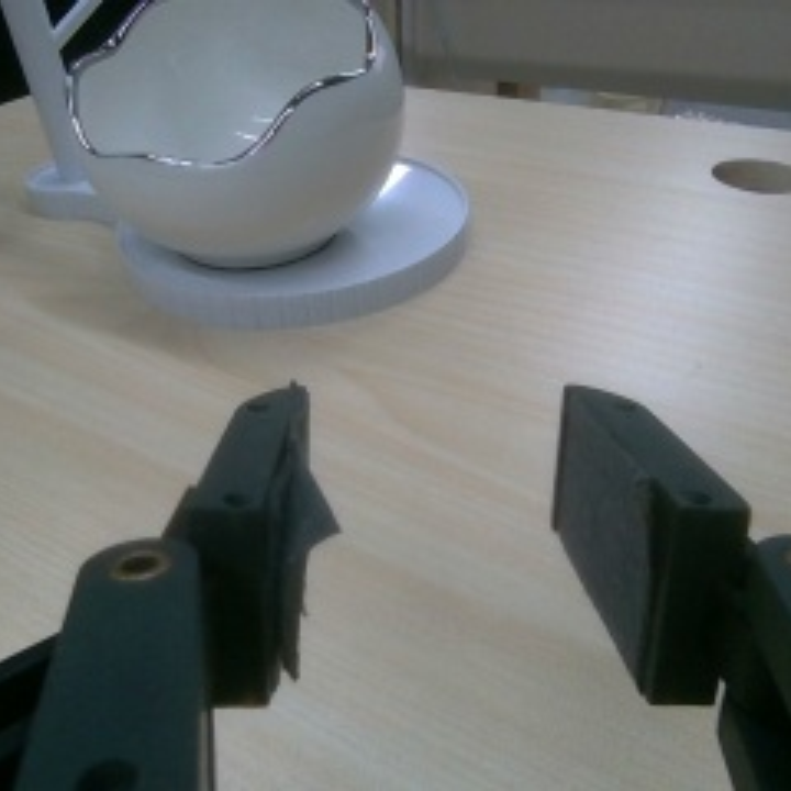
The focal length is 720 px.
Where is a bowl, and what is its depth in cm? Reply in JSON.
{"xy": [235, 100], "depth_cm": 33.4}
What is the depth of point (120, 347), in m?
0.288
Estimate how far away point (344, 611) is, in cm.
18.7
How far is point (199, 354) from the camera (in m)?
0.282
